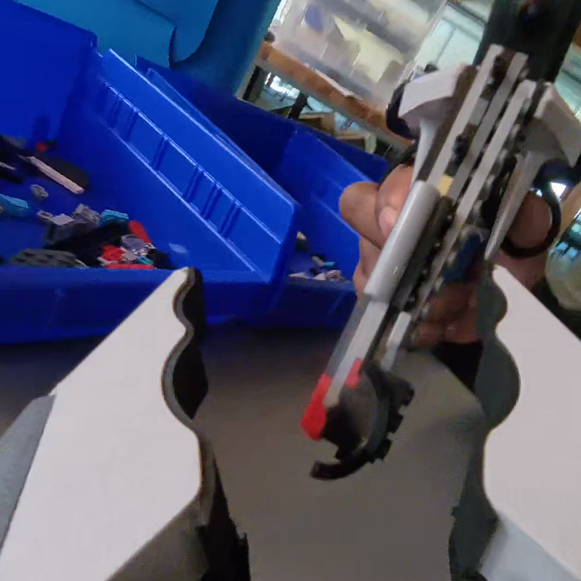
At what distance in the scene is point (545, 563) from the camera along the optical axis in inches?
2.32

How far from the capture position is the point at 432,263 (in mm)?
139

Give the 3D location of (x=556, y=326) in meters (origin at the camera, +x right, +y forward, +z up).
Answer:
(0.055, 0.101, -0.008)

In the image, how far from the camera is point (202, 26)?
1.763 feet

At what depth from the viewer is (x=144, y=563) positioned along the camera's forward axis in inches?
2.54

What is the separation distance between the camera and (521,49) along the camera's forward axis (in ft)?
0.882

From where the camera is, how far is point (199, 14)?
53.3 cm

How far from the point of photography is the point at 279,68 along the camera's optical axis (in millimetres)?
1588

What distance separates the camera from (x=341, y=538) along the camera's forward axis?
257 millimetres

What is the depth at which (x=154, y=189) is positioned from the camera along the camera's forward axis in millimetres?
420
